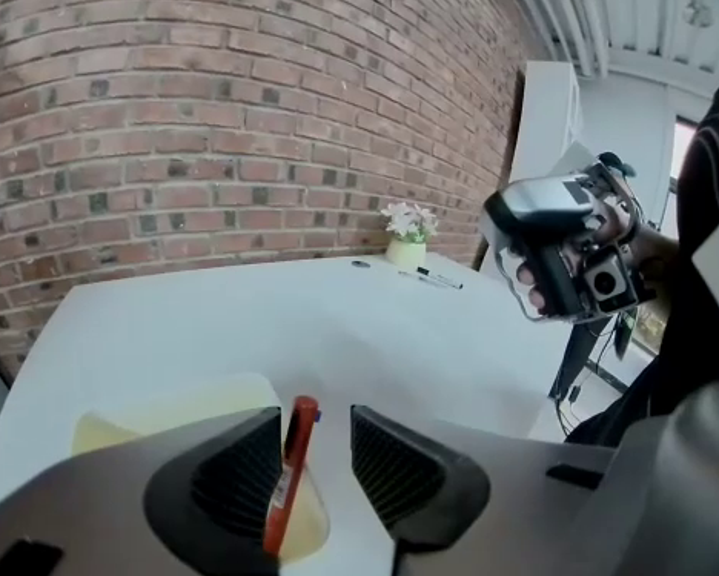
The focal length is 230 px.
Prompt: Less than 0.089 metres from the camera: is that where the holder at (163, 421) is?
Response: no

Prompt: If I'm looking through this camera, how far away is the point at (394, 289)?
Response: 56 centimetres

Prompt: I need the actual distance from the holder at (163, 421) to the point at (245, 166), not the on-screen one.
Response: 50 centimetres

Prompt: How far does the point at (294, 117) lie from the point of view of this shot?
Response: 46 centimetres

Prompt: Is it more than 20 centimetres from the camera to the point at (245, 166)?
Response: yes

